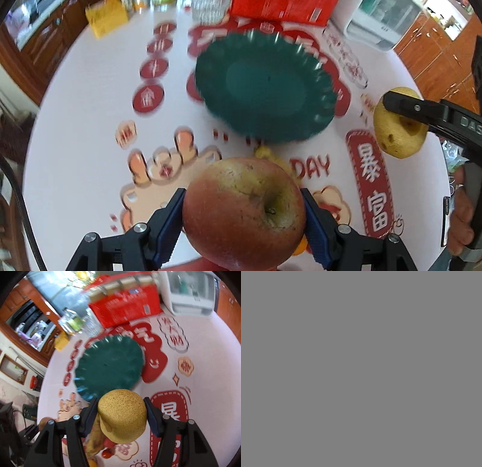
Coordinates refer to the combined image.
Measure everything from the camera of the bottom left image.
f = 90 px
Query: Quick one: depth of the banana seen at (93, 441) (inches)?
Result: 6.3 inches.
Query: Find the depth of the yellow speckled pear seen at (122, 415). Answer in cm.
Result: 8.7 centimetres.
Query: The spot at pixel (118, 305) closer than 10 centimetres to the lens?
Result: Nope.
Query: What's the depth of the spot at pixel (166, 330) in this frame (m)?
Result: 0.275 metres.
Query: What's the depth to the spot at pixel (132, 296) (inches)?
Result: 9.6 inches.
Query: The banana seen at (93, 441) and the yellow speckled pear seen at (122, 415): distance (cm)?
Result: 14.2 centimetres.
